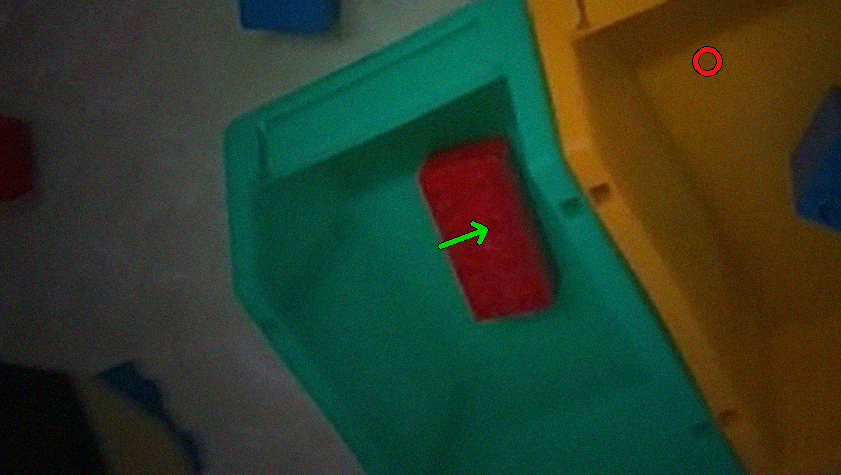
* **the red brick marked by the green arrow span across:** 1.3 inches
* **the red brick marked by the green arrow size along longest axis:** 2.6 inches
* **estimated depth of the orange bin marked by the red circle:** 15.6 inches
